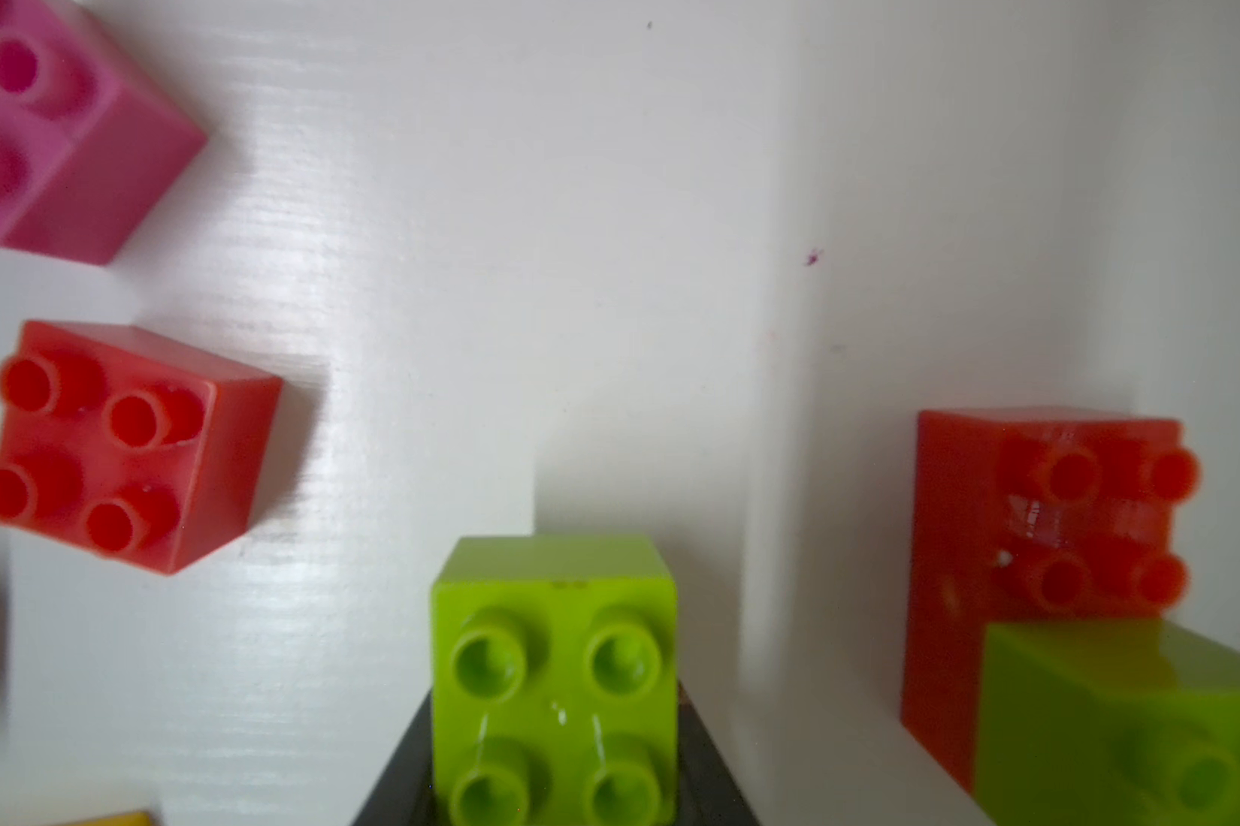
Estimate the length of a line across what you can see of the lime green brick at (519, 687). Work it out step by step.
Physical size ≈ 3.3 cm
Edge pixels: (433, 689), (676, 685)
Size in the image = √((676 − 433)² + (689 − 685)²) = 243 px
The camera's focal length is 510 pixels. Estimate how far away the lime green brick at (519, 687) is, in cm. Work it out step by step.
Distance = focal length × physical size / size in the image = 510 × 3.3 / 243 = 6.9 cm
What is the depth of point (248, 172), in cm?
9.0
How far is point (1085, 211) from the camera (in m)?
0.10
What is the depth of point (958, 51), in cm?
9.2
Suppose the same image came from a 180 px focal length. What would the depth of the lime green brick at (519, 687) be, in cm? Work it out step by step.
Distance = focal length × physical size / size in the image = 180 × 3.3 / 243 = 2.4 cm
